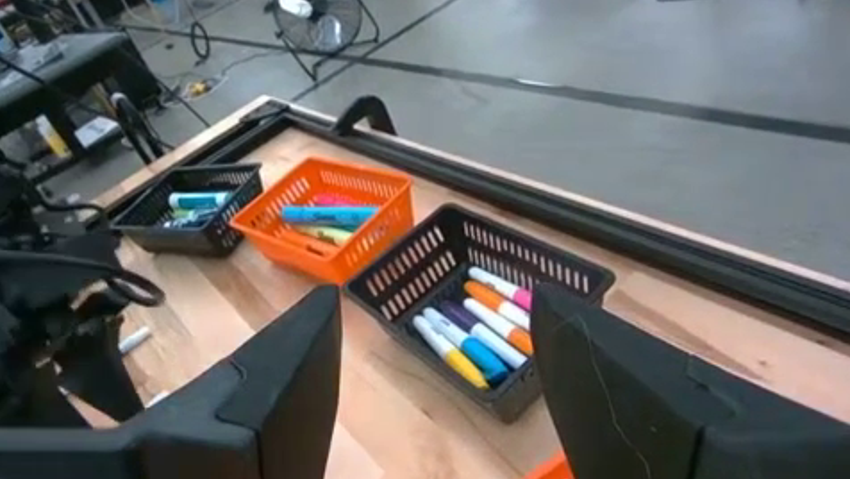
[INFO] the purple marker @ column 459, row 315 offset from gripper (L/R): 0.046 metres right.
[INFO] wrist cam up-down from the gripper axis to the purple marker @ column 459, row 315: 0.167 metres down.
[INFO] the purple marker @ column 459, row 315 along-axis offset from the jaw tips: 0.267 metres.
